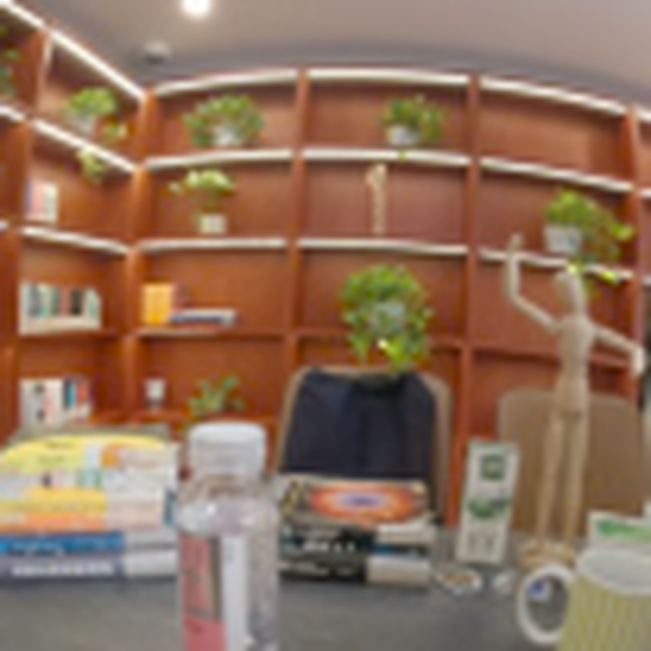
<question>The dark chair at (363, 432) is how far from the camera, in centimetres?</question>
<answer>About 120.6 centimetres</answer>
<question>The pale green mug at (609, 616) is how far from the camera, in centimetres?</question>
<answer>About 30.3 centimetres</answer>
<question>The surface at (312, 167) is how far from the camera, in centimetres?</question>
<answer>About 271.1 centimetres</answer>
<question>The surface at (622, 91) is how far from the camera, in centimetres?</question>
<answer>About 235.4 centimetres</answer>
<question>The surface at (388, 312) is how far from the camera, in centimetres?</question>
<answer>About 242.6 centimetres</answer>
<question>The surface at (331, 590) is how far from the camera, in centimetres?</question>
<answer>About 48.4 centimetres</answer>
